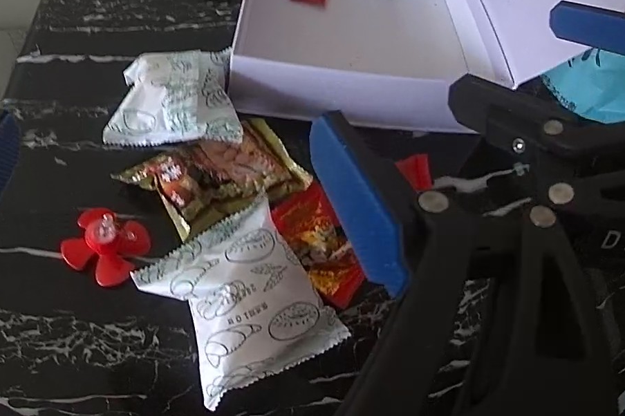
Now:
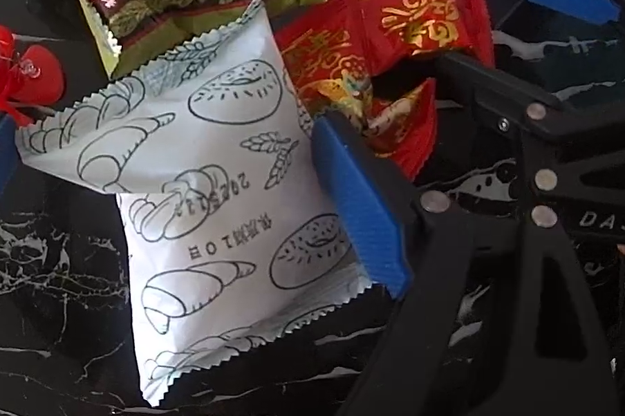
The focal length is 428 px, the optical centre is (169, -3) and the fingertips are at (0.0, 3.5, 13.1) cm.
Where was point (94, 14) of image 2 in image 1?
[171, 207]
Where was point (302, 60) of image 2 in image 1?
[293, 221]
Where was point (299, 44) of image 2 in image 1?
[290, 213]
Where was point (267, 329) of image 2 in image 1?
[274, 365]
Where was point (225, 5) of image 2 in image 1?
[245, 197]
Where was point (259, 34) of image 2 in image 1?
[262, 213]
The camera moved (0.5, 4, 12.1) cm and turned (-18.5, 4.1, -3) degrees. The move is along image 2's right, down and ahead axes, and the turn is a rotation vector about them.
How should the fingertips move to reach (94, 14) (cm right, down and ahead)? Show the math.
Same point in image 1: (171, 207)
Lens distortion: noticeable, but triangulation still works here
Corrected for the turn = (171, 207) rotated by (18.5, -4.1, 3) degrees = (135, 54)
Shift in x = 135 − 94 = 41 px
Pixels from centre = 135 − 169 = -34 px
Depth = (focal length × move right − pixels from centre × move ahead) ÷ shift = (428 × 0.5 − (-34) × 12.1) ÷ 41 = (214 − (-411.4)) ÷ 41 = 625.4 ÷ 41 = 15.3 cm
Right of the camera = (x − centre x) × depth ÷ focal length = (94 − 169) × 15.3 ÷ 428 = -2.7 cm
Down from the camera = (y − centre y) × depth ÷ focal length = (14 − (-3)) × 15.3 ÷ 428 = 0.6 cm
From the fingertips = (right, down, depth) − fingertips = (-2.7, 0.6, 15.3) − (0.0, 3.5, 13.1) = (-2.7, -2.9, 2.2) cm
If I closed now, would that point be between the fingertips? no
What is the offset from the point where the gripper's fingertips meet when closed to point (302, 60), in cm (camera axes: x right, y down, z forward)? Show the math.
Same point in image 1: (293, 221)
Lens distortion: too large to triangulate
Depth by eye ≈ 15.5 cm
Right of the camera ≈ 5.0 cm
Down from the camera ≈ 2.4 cm
From the fingertips = (right, down, depth) − fingertips = (5.0, 2.4, 15.5) − (0.0, 3.5, 13.1) = (5.0, -1.1, 2.4) cm
If I closed now, would that point be between the fingertips? no
